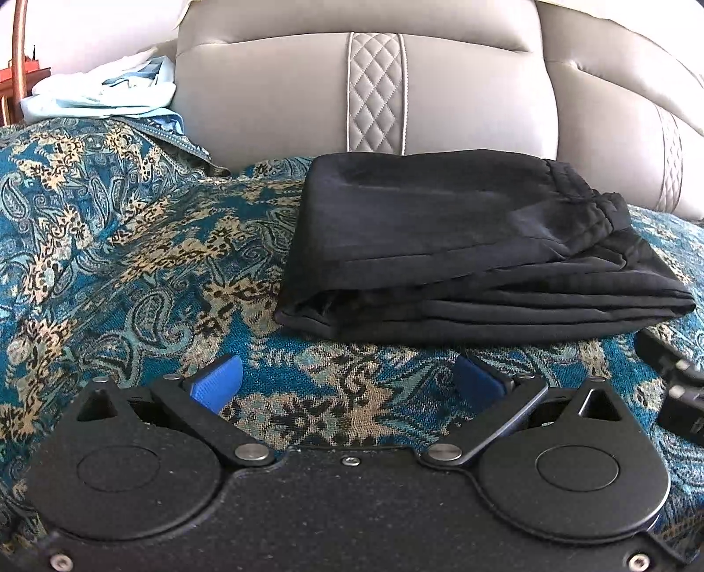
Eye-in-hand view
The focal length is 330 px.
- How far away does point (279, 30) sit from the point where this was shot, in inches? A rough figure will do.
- About 17 inches.
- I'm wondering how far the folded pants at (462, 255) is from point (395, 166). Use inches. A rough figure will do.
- About 7 inches.
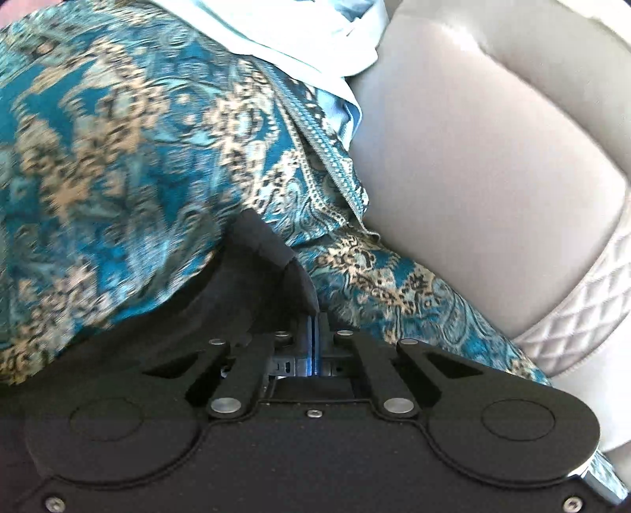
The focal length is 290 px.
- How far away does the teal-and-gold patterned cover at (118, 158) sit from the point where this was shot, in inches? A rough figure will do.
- About 6 inches.
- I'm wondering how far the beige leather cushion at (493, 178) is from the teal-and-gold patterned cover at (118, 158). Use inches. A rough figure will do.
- About 13 inches.
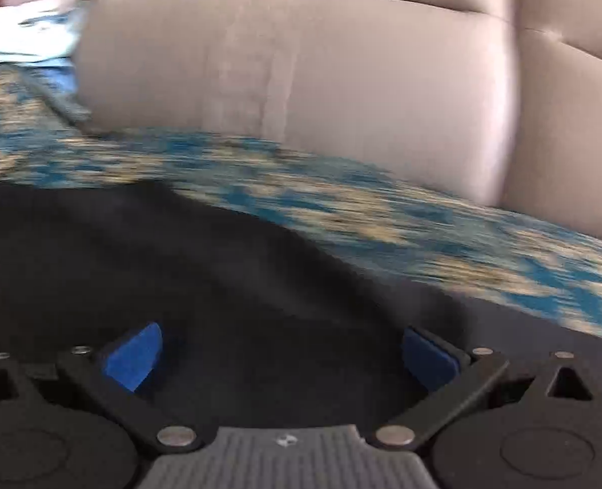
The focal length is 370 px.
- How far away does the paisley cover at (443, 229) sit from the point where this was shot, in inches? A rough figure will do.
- About 11 inches.
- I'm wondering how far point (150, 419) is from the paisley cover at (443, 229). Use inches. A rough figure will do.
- About 11 inches.
